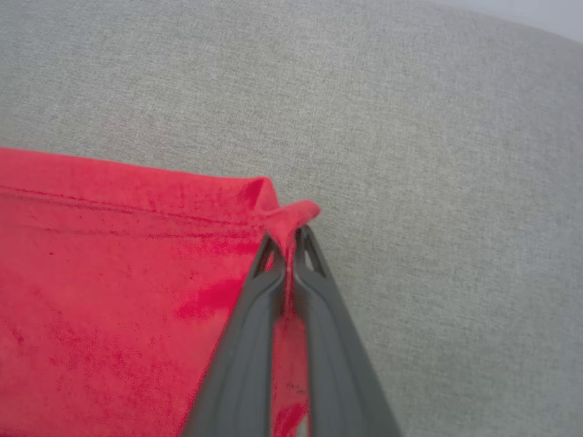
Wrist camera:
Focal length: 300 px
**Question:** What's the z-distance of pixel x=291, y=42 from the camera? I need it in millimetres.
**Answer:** About 235 millimeters from the camera.

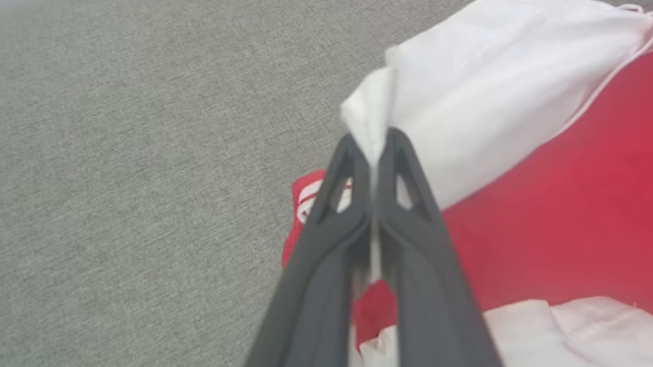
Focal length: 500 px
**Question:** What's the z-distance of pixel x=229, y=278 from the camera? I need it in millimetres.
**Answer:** About 257 millimeters from the camera.

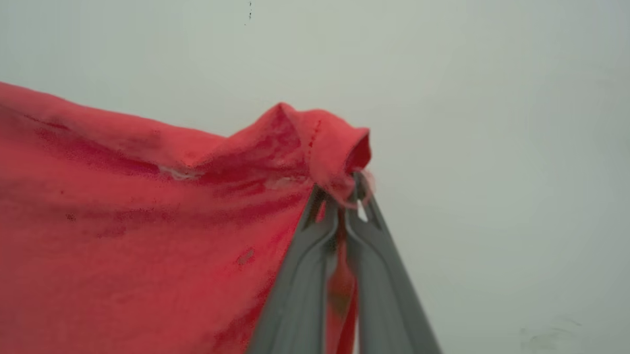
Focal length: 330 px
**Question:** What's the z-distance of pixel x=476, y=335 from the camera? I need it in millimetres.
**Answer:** About 583 millimeters from the camera.

